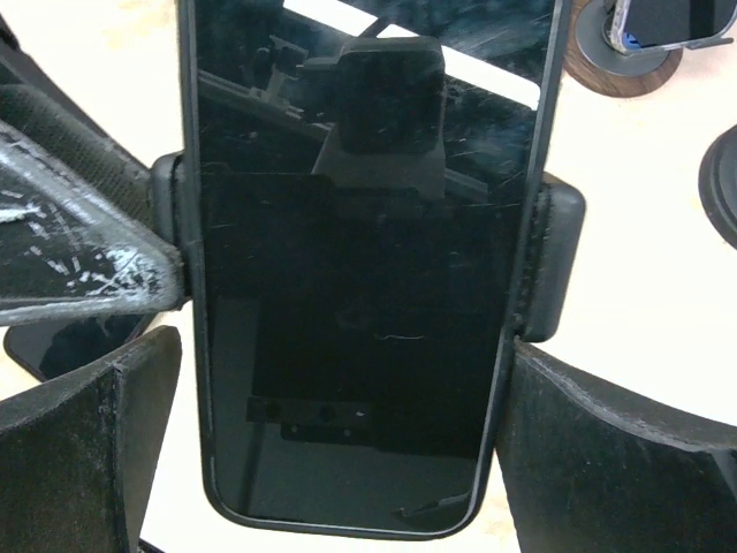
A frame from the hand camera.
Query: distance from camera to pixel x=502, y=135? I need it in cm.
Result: It's roughly 9.9 cm from the lens.
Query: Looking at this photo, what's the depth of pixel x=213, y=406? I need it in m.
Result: Around 0.118 m.
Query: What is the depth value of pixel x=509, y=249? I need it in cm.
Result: It's 10.6 cm away.
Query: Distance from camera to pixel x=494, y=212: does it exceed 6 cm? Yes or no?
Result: Yes
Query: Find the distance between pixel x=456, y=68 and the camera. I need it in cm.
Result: Depth: 9.6 cm.
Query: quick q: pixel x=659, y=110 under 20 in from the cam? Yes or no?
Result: Yes
